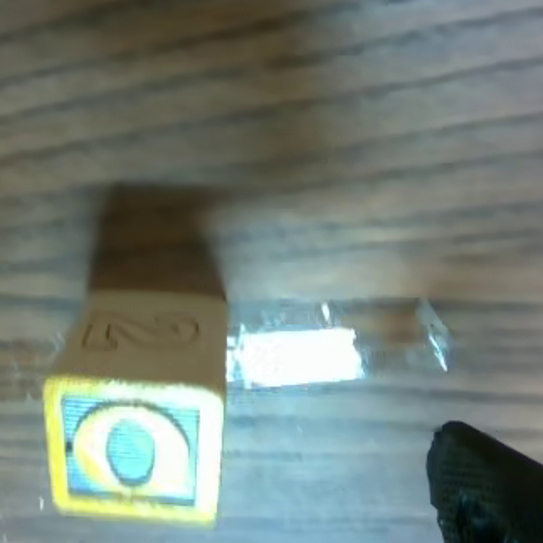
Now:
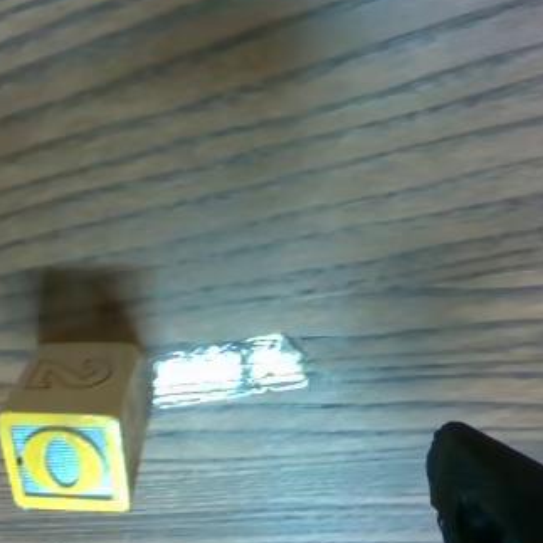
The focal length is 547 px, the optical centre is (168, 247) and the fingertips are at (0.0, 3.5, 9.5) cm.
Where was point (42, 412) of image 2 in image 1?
[109, 381]
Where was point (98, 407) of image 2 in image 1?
[188, 379]
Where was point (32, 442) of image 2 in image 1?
[91, 422]
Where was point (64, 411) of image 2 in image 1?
[140, 381]
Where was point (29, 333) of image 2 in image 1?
[76, 276]
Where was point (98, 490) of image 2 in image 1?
[176, 490]
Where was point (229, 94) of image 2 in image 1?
out of view
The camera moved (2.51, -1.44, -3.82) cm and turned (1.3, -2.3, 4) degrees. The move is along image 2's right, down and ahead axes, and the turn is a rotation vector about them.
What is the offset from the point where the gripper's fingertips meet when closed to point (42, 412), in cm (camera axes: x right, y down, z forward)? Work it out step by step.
In image 1: (109, 381)
Lens distortion: small
Without the rotation = (109, 381) rotated by (-1.3, 2.3, -4) degrees = (141, 397)
Disparity in x = 141 − 42 = 99 px
Pixels from centre = 141 − 168 = -27 px
Depth = (focal length × move right − pixels from centre × move ahead) ÷ disparity = (547 × 2.51 − (-27) × (-3.82)) ÷ 99 = (1372.97 − 103.14) ÷ 99 = 1269.83 ÷ 99 = 12.8 cm
Right of the camera = (x − centre x) × depth ÷ focal length = (42 − 168) × 12.8 ÷ 547 = -2.9 cm
Down from the camera = (y − centre y) × depth ÷ focal length = (412 − 247) × 12.8 ÷ 547 = 3.9 cm
Offset = (right, down, depth) − fingertips = (-2.9, 3.9, 12.8) − (0.0, 3.5, 9.5) = (-2.9, 0.4, 3.3) cm
Between the fingers? no
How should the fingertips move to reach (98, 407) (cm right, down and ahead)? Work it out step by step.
In image 1: (188, 379)
Lens distortion: small
Without the rotation = (188, 379) rotated by (-1.3, 2.3, -4) degrees = (220, 390)
Disparity in x = 220 − 98 = 122 px
Pixels from centre = 220 − 168 = 52 px
Depth = (focal length × move right − pixels from centre × move ahead) ÷ disparity = (547 × 2.51 − 52 × (-3.82)) ÷ 122 = (1372.97 − (-198.64)) ÷ 122 = 1571.61 ÷ 122 = 12.9 cm
Right of the camera = (x − centre x) × depth ÷ focal length = (98 − 168) × 12.9 ÷ 547 = -1.7 cm
Down from the camera = (y − centre y) × depth ÷ focal length = (407 − 247) × 12.9 ÷ 547 = 3.8 cm
Offset = (right, down, depth) − fingertips = (-1.7, 3.8, 12.9) − (0.0, 3.5, 9.5) = (-1.7, 0.3, 3.4) cm
Between the fingers? no
